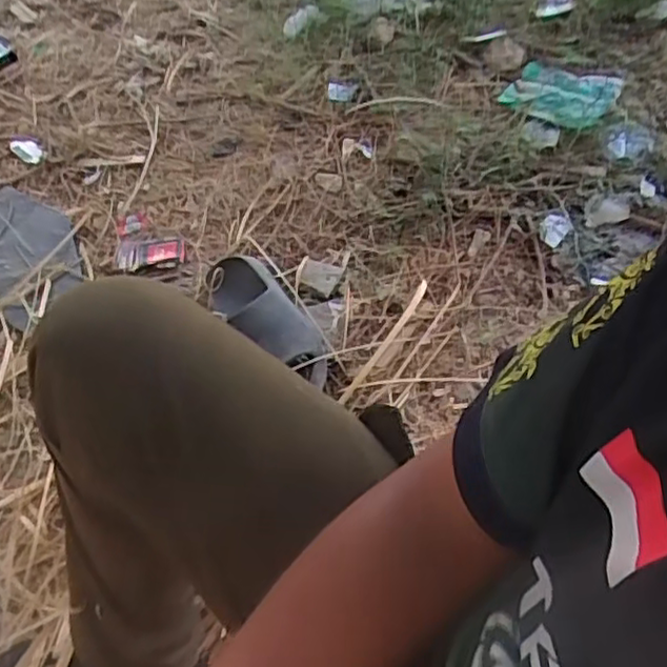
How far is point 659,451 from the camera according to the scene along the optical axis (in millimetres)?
241

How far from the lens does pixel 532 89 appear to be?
1102 millimetres

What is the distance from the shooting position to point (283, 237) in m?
1.03

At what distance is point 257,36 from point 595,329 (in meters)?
1.08

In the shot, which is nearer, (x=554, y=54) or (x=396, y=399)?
(x=396, y=399)

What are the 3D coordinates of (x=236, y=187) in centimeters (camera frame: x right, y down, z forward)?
(-15.3, -22.9, 109.1)

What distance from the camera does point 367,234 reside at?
1.01 meters

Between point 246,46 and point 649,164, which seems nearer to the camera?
point 649,164

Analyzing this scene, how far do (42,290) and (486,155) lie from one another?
68.0 cm

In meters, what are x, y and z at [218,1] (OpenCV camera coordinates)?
(-0.213, -0.614, 1.286)

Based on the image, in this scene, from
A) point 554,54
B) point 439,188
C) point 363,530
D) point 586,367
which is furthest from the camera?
point 554,54

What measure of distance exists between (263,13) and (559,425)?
1196 millimetres

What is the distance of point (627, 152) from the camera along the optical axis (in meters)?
1.04

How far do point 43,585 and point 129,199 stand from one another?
58.0cm

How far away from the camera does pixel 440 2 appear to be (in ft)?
4.08

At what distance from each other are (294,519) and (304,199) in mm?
687

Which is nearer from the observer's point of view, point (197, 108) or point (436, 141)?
point (436, 141)

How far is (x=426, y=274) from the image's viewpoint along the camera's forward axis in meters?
0.96

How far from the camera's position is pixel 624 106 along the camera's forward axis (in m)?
1.08

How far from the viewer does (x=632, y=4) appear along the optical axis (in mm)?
1196

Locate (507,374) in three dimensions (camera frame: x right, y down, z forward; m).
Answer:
(0.087, 0.020, 0.348)

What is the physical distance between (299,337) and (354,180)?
0.33m

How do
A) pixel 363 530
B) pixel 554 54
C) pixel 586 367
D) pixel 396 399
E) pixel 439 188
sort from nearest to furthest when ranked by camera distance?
pixel 586 367 → pixel 363 530 → pixel 396 399 → pixel 439 188 → pixel 554 54
